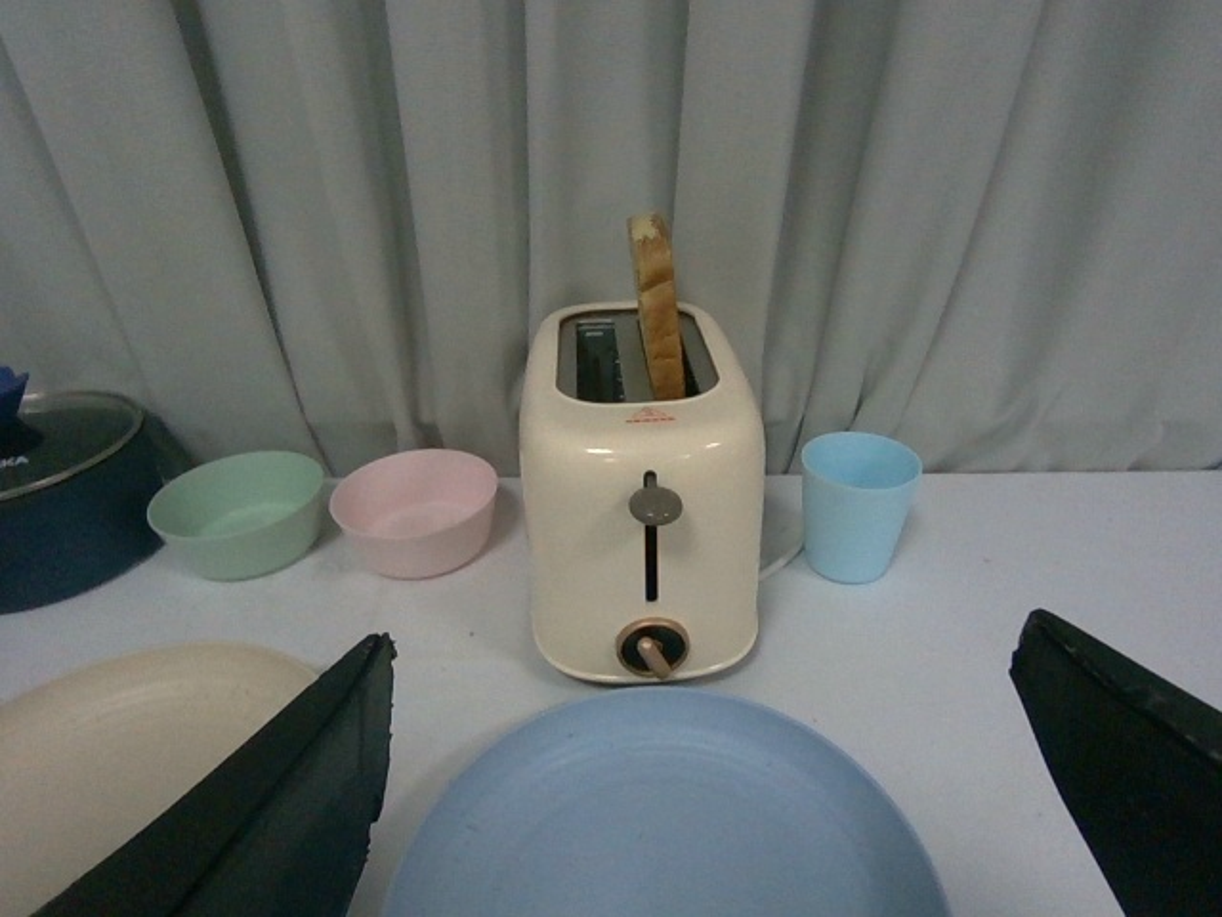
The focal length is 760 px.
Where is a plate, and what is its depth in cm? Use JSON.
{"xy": [638, 801], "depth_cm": 35.7}
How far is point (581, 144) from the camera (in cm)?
45.9
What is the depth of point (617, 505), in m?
0.357
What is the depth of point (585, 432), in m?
0.357
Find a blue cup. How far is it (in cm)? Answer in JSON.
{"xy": [837, 514], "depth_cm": 46.7}
